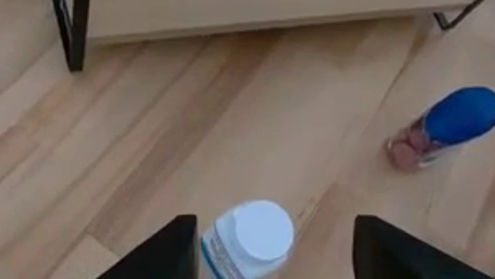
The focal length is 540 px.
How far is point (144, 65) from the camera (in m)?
0.451
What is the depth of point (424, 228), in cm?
47.2
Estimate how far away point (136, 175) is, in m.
0.411
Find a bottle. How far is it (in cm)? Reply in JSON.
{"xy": [464, 114], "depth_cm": 41.6}
